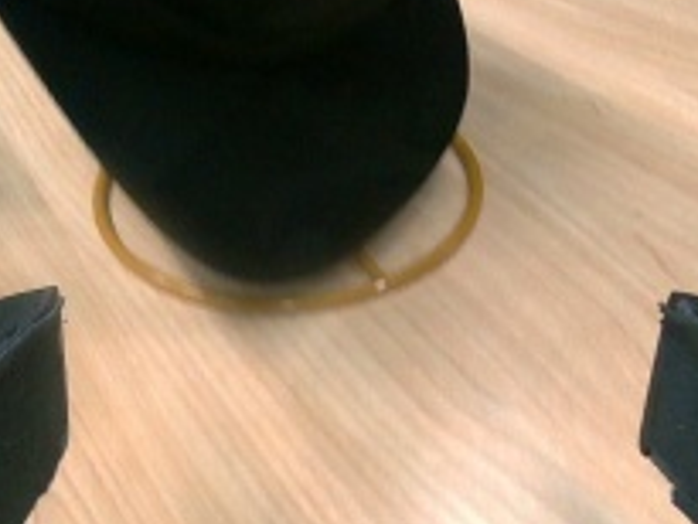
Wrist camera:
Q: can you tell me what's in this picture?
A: a black cap-like item sits over a gold-coloured ring on a pale wooden surface, with dark gripper fingers at the left and right edges.
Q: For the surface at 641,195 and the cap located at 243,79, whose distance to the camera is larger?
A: the surface at 641,195
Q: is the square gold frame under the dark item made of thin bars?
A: it's not square, it's rounded like a ring
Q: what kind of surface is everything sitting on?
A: a light wood-grain surface
